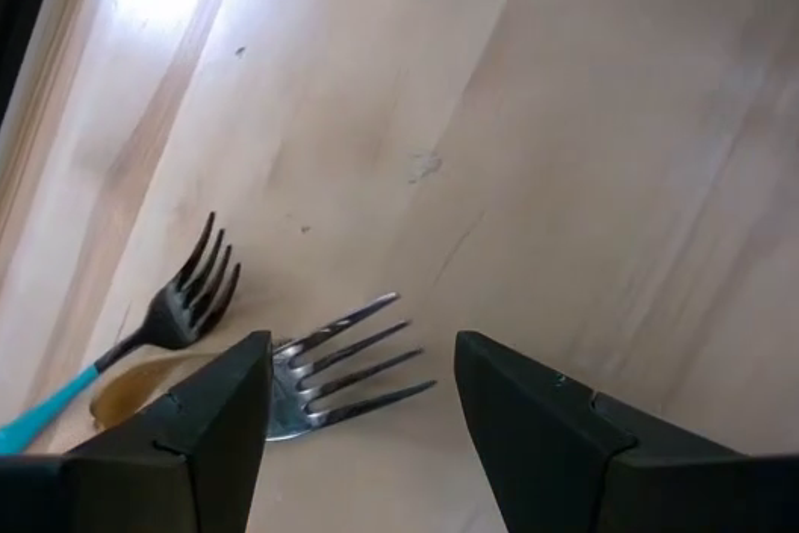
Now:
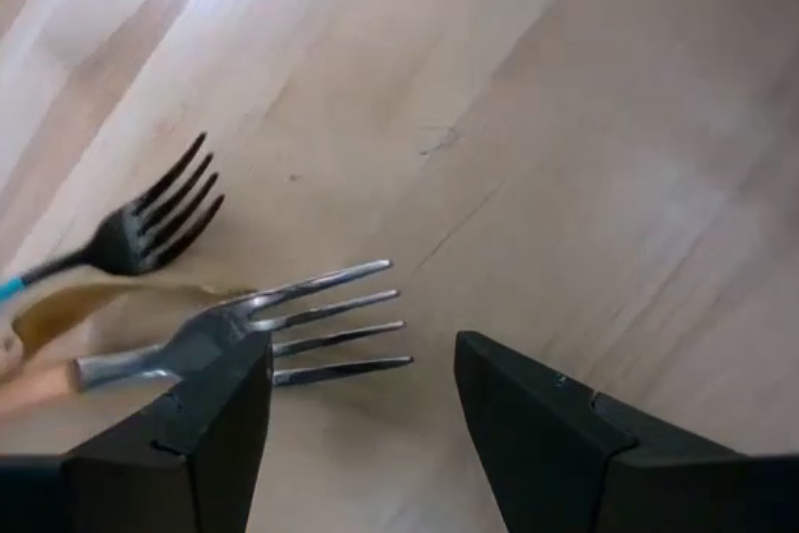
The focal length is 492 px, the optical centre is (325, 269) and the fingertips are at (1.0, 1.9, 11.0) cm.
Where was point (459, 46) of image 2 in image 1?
[426, 73]
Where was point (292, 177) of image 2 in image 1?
[303, 229]
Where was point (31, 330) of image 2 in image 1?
[108, 409]
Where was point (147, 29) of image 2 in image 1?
[156, 126]
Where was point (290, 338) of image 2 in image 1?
[324, 379]
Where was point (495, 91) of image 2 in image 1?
[468, 107]
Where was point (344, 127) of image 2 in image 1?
[337, 174]
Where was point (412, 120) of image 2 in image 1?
[396, 153]
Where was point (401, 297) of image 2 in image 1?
[416, 323]
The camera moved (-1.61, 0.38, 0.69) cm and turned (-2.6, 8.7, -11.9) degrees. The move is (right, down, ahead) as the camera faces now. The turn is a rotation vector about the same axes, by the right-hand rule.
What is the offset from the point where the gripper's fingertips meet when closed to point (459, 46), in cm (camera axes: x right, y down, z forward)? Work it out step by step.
Same point in image 1: (426, 73)
Lens distortion: small
Corrected for the turn = (426, 73) rotated by (2.6, -8.7, 11.9) degrees = (392, 70)
Disparity in x = 392 - 459 = -67 px
Pixels from centre = 392 - 325 = 67 px
Depth = (focal length × move right - pixels from centre × move ahead) / disparity = (492 × (-1.61) - 67 × 0.69) / (-67) = (-792.12 - 46.23) / (-67) = -838.35 / (-67) = 12.5 cm
Right of the camera = (x - centre x) × depth / focal length = (459 - 325) × 12.5 / 492 = 3.4 cm
Down from the camera = (y - centre y) × depth / focal length = (46 - 269) × 12.5 / 492 = -5.7 cm
Offset = (right, down, depth) - fingertips = (3.4, -5.7, 12.5) - (1.0, 1.9, 11.0) = (2.4, -7.6, 1.5) cm
Would the fingertips close on that exact spot? no
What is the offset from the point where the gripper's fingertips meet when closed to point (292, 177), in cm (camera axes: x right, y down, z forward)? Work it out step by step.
Same point in image 1: (303, 229)
Lens distortion: small
Corrected for the turn = (303, 229) rotated by (2.6, -8.7, 11.9) degrees = (239, 194)
Disparity in x = 239 - 292 = -53 px
Pixels from centre = 239 - 325 = -86 px
Depth = (focal length × move right - pixels from centre × move ahead) / disparity = (492 × (-1.61) - (-86) × 0.69) / (-53) = (-792.12 - (-59.34)) / (-53) = -732.78 / (-53) = 13.8 cm
Right of the camera = (x - centre x) × depth / focal length = (292 - 325) × 13.8 / 492 = -0.9 cm
Down from the camera = (y - centre y) × depth / focal length = (177 - 269) × 13.8 / 492 = -2.6 cm
Offset = (right, down, depth) - fingertips = (-0.9, -2.6, 13.8) - (1.0, 1.9, 11.0) = (-1.9, -4.5, 2.8) cm
Would the fingertips close on that exact spot? no
